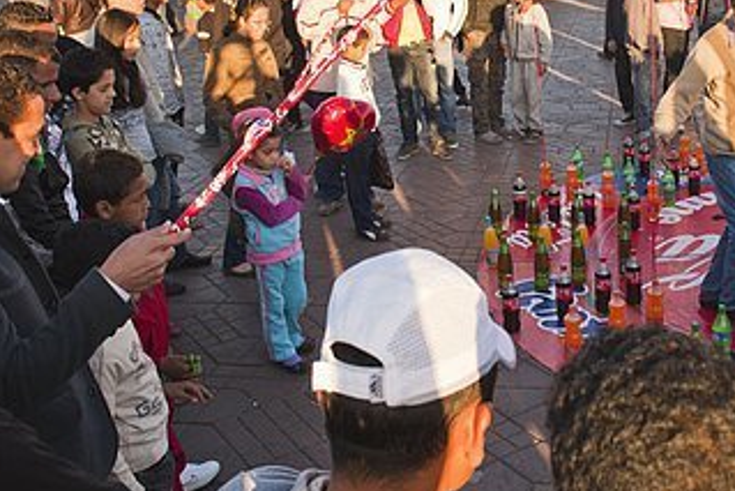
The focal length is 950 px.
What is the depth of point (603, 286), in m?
6.062
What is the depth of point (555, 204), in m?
7.789
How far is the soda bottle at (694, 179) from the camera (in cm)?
854.7
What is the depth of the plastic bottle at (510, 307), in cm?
584.0
